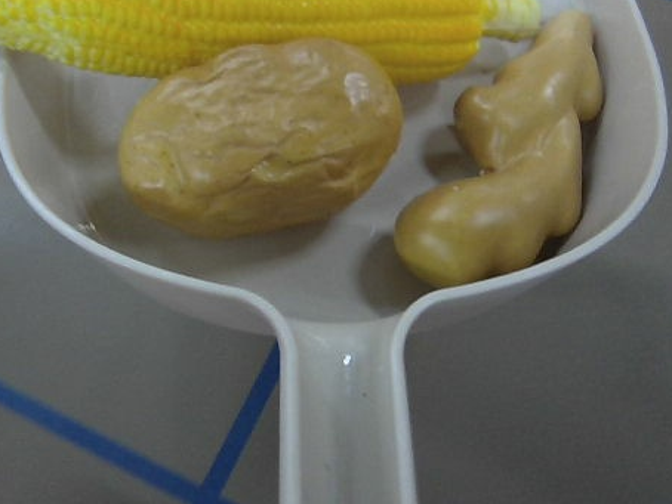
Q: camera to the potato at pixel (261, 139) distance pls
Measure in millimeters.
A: Close to 191 mm.
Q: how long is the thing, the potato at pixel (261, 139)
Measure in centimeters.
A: 8.3 cm end to end.
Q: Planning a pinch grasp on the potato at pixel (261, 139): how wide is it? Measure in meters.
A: About 0.055 m across.
